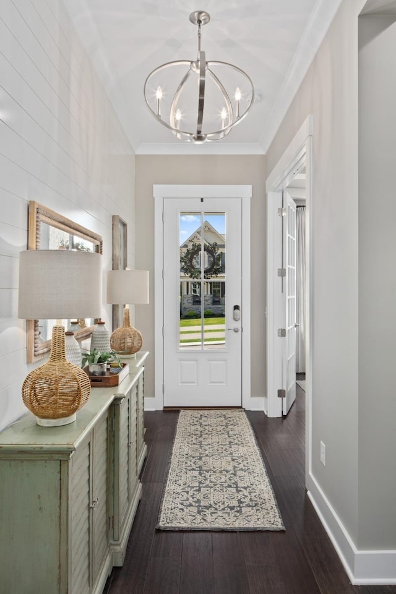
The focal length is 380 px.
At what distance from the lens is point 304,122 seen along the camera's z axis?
8.28 feet

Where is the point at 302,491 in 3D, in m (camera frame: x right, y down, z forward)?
(0.69, 1.27, 2.49)

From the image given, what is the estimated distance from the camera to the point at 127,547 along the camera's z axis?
6.41 ft

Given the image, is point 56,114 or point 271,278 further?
point 271,278

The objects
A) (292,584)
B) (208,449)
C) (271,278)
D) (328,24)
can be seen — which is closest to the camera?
(292,584)

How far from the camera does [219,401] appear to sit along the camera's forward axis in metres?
4.16

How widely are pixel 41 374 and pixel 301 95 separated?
254 centimetres

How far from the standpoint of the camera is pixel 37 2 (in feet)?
5.39

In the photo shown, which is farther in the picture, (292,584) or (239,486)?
(239,486)

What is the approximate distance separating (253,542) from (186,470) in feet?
2.75

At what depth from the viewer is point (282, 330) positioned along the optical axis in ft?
12.6

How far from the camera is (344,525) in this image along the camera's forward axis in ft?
6.15

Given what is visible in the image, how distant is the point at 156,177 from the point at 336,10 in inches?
96.5

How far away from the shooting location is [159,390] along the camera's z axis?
413 centimetres

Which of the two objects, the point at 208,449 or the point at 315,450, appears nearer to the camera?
the point at 315,450

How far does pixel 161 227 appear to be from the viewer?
13.5 feet

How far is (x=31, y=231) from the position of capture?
1577mm

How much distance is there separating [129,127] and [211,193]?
108 centimetres

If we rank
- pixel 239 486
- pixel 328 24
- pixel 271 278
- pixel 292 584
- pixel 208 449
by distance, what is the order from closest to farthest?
1. pixel 292 584
2. pixel 328 24
3. pixel 239 486
4. pixel 208 449
5. pixel 271 278

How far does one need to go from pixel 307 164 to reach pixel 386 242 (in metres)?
1.00

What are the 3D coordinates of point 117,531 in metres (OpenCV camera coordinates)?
(-0.38, 1.11, 1.81)

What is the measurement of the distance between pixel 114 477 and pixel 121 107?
9.13 ft

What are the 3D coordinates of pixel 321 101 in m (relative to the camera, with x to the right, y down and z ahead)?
(0.73, -1.15, 2.25)
